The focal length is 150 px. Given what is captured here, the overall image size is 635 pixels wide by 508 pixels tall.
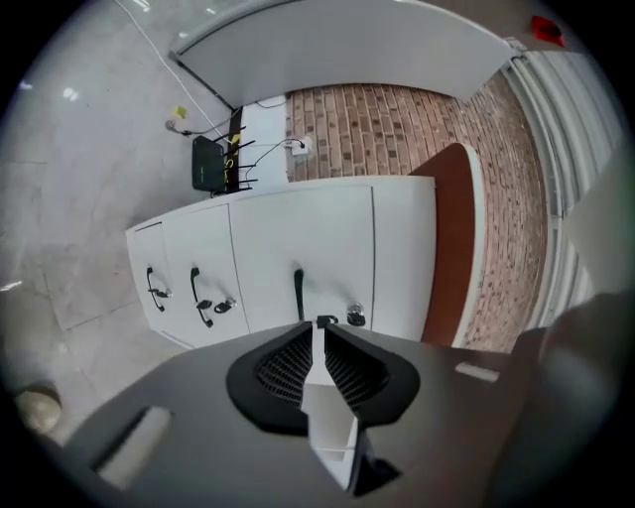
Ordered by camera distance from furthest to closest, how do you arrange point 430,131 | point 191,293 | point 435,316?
1. point 430,131
2. point 191,293
3. point 435,316

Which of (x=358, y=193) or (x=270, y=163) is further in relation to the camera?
(x=270, y=163)

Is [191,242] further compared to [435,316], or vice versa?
[191,242]

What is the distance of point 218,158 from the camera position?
2.011ft

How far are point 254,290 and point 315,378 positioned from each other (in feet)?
0.603

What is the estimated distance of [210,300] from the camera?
0.223 meters

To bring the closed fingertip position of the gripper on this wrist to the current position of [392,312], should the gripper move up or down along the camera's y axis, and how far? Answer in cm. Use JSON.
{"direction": "down", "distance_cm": 2.4}

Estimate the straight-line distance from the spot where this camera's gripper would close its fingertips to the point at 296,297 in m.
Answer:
0.089

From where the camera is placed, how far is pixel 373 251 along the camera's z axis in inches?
6.60

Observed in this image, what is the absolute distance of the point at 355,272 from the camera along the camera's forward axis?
0.573 ft

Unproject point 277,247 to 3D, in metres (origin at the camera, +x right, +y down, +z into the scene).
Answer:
(-0.049, -0.007, 0.185)

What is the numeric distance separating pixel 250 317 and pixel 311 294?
0.362 ft

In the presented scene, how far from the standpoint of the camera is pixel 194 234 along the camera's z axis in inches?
8.11

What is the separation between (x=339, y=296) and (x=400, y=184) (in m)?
0.153

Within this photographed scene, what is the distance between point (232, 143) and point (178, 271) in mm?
852

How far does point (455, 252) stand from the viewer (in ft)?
0.396

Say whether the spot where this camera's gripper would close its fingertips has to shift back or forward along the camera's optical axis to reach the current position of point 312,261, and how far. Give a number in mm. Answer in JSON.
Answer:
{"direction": "forward", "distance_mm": 71}

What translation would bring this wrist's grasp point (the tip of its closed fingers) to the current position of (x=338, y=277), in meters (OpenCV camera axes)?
(0.019, -0.024, 0.069)

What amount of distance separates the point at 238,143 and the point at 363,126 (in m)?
0.706

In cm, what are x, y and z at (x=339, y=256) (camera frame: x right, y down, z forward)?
(2.8, 0.4, 17.4)

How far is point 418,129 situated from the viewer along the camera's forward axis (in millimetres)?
596

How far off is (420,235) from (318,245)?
0.399 feet

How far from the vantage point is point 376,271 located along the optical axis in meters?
0.171

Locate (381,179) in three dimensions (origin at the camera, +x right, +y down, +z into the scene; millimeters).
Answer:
(74, -84, 152)

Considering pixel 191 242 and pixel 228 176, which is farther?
pixel 228 176

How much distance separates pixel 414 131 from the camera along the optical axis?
603 millimetres

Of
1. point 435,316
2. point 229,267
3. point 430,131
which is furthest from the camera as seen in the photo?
point 430,131
